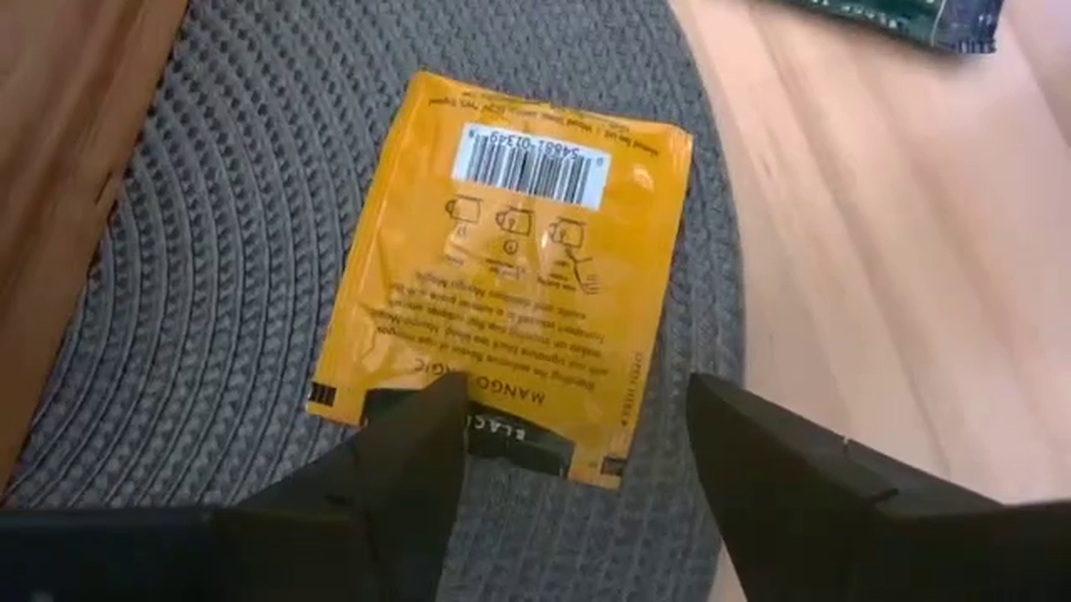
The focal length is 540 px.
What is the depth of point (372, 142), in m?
0.120
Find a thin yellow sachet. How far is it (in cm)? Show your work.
Pixel: (504, 286)
Endpoints: (468, 425), (548, 105)
Size in the image = √((548 - 468)² + (425 - 105)²) = 330 px
True size ≈ 6.7 cm
Depth = focal length · true size / size in the image = 540 · 6.7 / 330 = 11.0 cm
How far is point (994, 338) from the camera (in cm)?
11.6
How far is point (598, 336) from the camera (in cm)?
10.6
